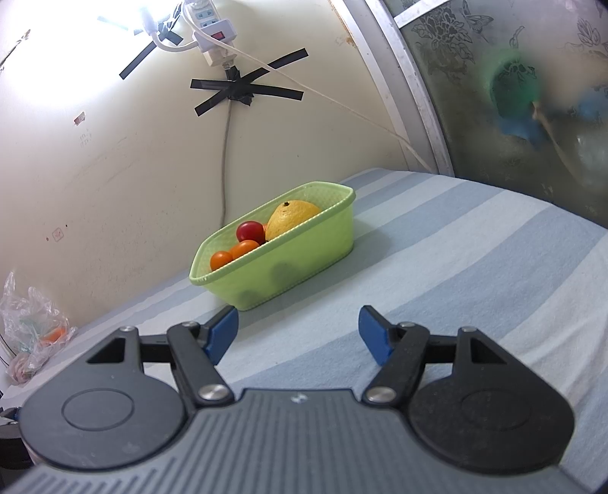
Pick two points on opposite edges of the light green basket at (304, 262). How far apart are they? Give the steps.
Real size ≈ 14.4 cm
Opposite edges: (203, 287), (353, 203)
Size in the image = sqrt((353 - 203)^2 + (287 - 203)^2) = 172 px
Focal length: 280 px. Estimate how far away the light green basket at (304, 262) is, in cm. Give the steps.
Distance from the camera = focal length * real size / size in the image = 280 * 14.4 / 172 = 23.4 cm
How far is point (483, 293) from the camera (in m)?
0.14
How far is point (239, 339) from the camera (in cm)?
21.9
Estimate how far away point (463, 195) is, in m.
0.25
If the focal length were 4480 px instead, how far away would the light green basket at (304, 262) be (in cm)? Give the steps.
Distance from the camera = focal length * real size / size in the image = 4480 * 14.4 / 172 = 375.1 cm
